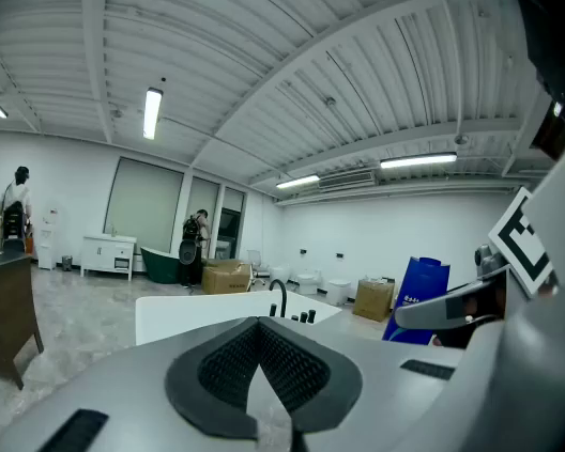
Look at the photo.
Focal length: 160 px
1. Please verify whether the lens is less than 7.7 metres from pixel column 394, row 260.
yep
2. how much further back is pixel column 333, row 233 compared to pixel column 262, row 138
Answer in m. Roughly is fine.
1.6 metres
3. Pixel column 218, row 307 nearer to the lens than pixel column 235, row 118?
yep
4. is the camera less than 1 metre away from pixel column 111, row 268
nope
5. For this image, determine the depth of pixel column 153, row 153. Answer in m. Roughly is fine.
2.7 metres
6. Can you estimate how far pixel column 394, row 260 is from pixel column 333, row 233 in m? Roughly is fine.
1.6 metres
7. Q: distance between pixel column 262, row 138 and pixel column 235, row 118 in m? Roughly is fine.
0.8 metres
